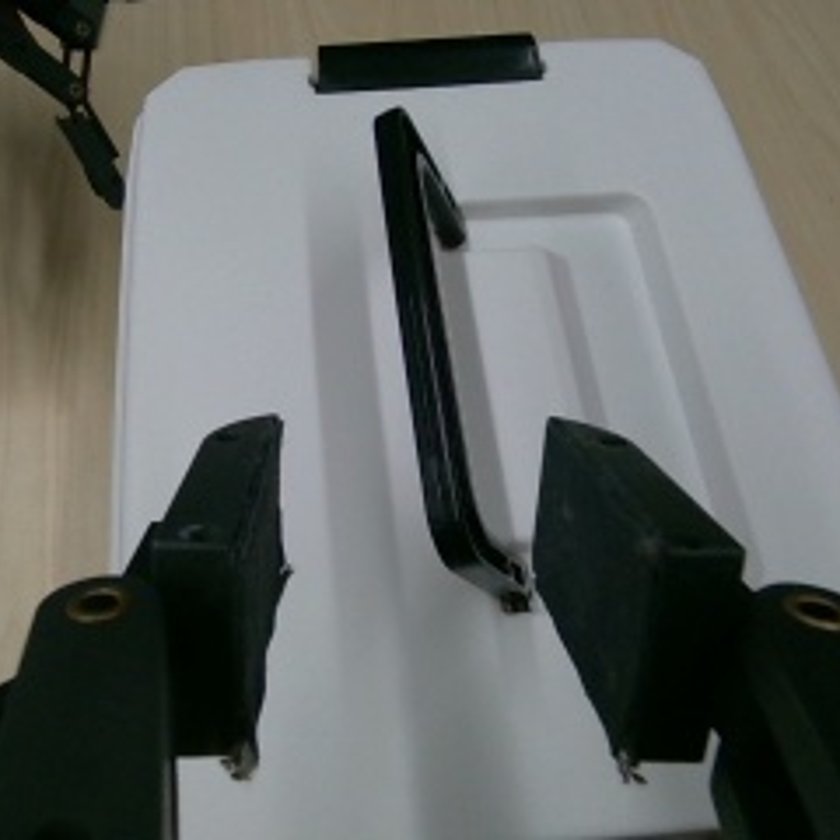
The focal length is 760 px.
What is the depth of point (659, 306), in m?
0.200
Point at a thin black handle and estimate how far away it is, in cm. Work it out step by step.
Location: (421, 208)
Endpoints: (397, 108), (487, 590)
Span in pixels = sqrt((487 - 397)**2 + (590 - 108)**2) = 490 px
Actual span ~ 10.7 cm
Distance from the camera = focal length * actual span / span in pixels = 760 * 10.7 / 490 = 16.6 cm
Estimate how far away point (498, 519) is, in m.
0.172
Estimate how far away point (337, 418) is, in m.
0.181
